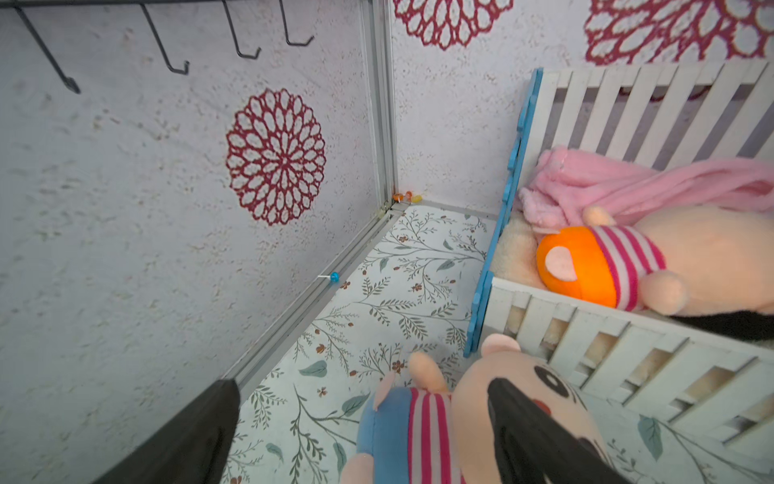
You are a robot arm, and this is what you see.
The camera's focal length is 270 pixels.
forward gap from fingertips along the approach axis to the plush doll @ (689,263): 111 mm.
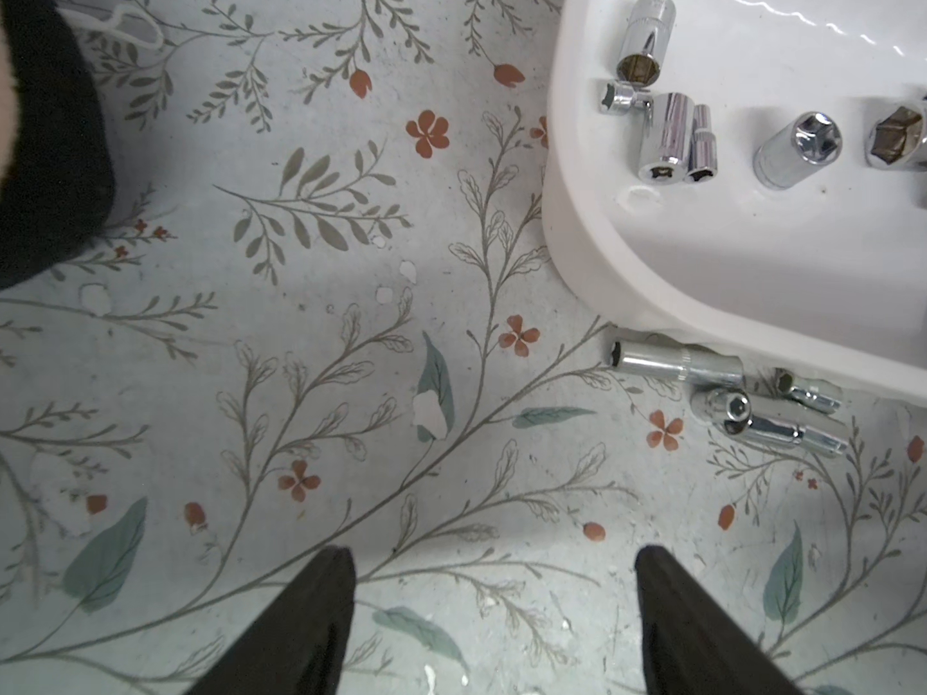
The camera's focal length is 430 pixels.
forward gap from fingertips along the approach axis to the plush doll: 37 mm.
